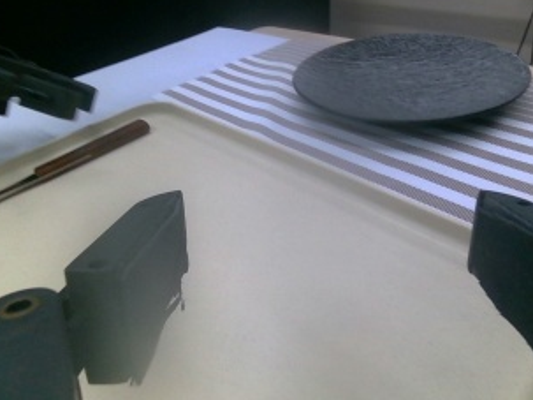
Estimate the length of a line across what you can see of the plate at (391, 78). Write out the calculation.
Physical span ~ 20.1 cm
Edges: (294, 77), (530, 77)
Apparent span = 530 - 294 = 236 px
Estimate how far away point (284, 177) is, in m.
0.269
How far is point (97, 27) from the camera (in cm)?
76.9
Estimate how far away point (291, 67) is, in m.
0.446
